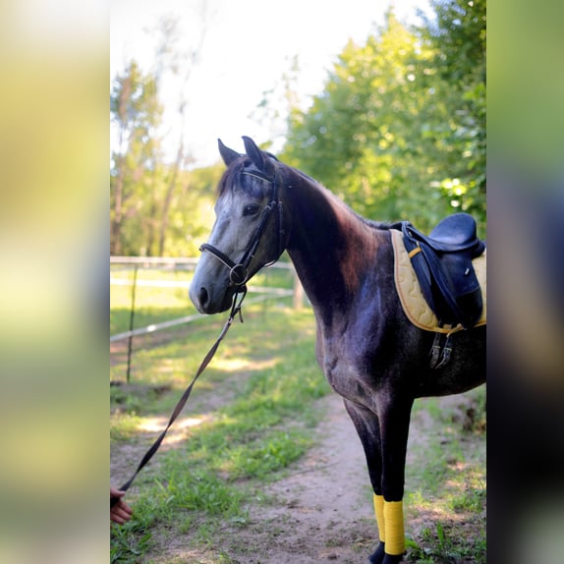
What's the yellow leg wrap at (x=394, y=528)'s width? (Unit: m)

The yellow leg wrap at (x=394, y=528): about 0.08 m.

How long would the yellow leg wrap at (x=394, y=528) be if I held it up to a ruler? (Unit: m)

About 0.20 m, I think.

Tell me how far it is between the yellow leg wrap at (x=394, y=528) and the lead rope at (x=189, y=388). (Unit: m)

Straight line: 0.98 m.

Would the lead rope make it through a 0.035 m-wide passage? Reply YES or NO.

YES

